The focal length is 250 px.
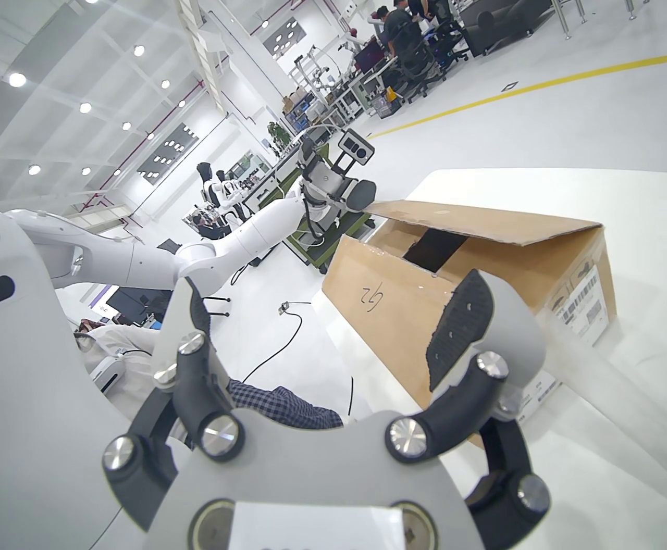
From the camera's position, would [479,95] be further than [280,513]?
Yes

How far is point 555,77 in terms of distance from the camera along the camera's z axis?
71.69 inches

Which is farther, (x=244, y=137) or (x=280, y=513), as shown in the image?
(x=244, y=137)

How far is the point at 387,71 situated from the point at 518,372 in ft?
15.968

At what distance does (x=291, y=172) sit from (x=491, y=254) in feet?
6.420

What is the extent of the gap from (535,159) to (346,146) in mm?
1646

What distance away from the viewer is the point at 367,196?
41.4 cm

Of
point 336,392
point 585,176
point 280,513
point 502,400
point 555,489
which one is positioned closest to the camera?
point 280,513

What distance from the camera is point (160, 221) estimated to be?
574.3cm

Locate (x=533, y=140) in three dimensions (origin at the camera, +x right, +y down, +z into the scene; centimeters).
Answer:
(139.4, -82.9, 154.7)

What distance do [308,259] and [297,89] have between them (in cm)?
493.9

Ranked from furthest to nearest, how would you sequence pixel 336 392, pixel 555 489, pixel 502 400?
1. pixel 336 392
2. pixel 555 489
3. pixel 502 400

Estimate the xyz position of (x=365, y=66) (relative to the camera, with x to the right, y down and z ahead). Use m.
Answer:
(0.640, -3.195, 3.857)

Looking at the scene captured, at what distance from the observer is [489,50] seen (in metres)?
3.225

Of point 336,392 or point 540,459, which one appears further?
point 336,392

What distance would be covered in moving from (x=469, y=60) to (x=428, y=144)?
2.369 m

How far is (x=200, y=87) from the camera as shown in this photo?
572.3 cm

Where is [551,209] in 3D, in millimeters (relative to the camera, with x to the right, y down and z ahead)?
(407, -100, 420)

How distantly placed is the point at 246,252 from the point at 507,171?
651mm

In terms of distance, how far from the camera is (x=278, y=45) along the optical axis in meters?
5.416

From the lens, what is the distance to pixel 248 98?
5.812 m

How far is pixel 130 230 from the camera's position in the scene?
5.610 m

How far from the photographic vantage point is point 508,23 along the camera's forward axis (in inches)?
106.68
